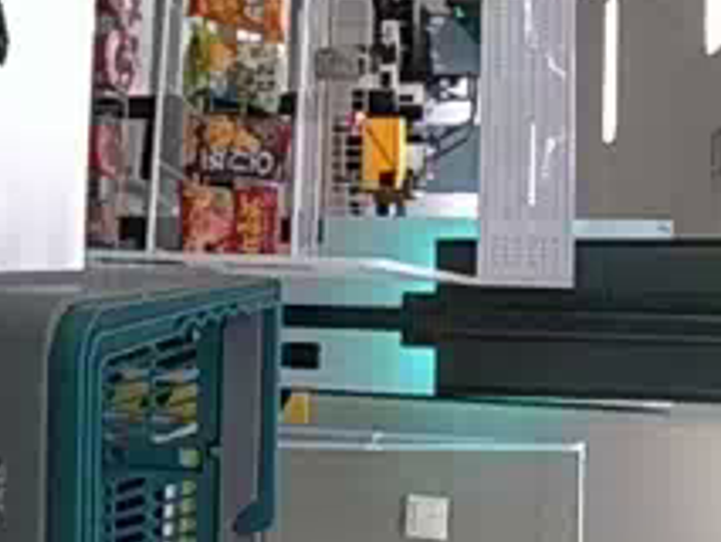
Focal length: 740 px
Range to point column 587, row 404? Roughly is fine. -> about 2.3m
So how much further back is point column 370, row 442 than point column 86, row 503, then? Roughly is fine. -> about 1.9m
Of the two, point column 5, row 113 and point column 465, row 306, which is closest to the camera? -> point column 5, row 113
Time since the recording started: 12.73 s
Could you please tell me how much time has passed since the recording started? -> 12.73 s have passed since the recording started.
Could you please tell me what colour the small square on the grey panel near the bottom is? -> White
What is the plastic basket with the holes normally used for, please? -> Holding or carrying items
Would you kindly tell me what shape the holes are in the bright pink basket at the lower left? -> The basket is teal, not pink.
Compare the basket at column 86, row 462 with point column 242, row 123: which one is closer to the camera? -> the basket at column 86, row 462
